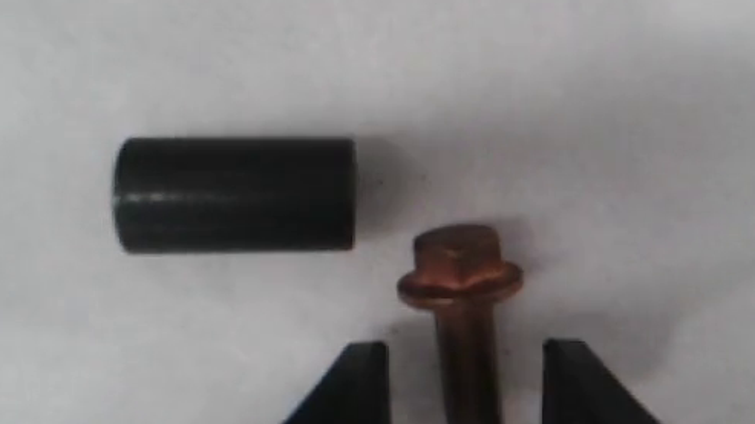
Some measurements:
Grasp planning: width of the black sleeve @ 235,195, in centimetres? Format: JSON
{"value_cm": 1.9}
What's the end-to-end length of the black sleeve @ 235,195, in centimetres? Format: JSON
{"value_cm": 3.8}
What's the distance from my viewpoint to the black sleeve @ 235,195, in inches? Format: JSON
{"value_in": 4.9}
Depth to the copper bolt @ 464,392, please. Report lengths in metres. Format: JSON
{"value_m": 0.132}
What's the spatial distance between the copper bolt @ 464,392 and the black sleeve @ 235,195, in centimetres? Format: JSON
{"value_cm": 5.2}
